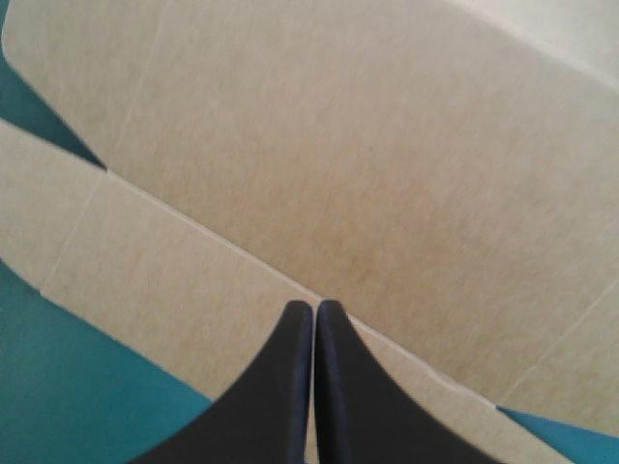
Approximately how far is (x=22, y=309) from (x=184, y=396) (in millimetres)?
121

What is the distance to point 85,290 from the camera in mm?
316

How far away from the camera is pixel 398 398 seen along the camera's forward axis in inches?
3.06

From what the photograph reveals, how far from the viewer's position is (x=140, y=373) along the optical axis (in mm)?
310

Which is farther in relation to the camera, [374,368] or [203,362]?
[203,362]

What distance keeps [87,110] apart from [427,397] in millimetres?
293

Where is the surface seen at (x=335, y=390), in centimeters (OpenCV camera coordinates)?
(0.4, 3.0, 8.0)

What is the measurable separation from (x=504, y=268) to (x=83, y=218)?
27.2 centimetres

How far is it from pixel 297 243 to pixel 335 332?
0.210 m

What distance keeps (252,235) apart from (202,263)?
3.8 cm

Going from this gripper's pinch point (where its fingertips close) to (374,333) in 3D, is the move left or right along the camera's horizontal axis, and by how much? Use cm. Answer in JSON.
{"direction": "right", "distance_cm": 4.1}

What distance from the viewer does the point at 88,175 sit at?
324mm

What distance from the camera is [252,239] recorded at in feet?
1.039

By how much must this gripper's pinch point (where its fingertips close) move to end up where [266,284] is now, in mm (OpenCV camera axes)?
(-29, 17, 190)

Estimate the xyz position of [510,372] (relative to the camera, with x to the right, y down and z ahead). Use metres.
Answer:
(0.126, 0.102, 0.300)

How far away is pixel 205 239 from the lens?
31.7cm

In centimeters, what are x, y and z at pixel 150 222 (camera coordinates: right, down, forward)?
(-10.5, 0.9, 31.9)

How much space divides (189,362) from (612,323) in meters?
0.261

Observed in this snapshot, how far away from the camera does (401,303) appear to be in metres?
0.304

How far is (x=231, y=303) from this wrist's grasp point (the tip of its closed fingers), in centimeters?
19.8

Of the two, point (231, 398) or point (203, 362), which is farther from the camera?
point (203, 362)

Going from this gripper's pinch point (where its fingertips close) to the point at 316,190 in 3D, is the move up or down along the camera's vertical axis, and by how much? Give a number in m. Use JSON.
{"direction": "up", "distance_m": 0.044}

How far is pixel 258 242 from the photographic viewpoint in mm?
316

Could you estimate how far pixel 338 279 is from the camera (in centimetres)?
30.8
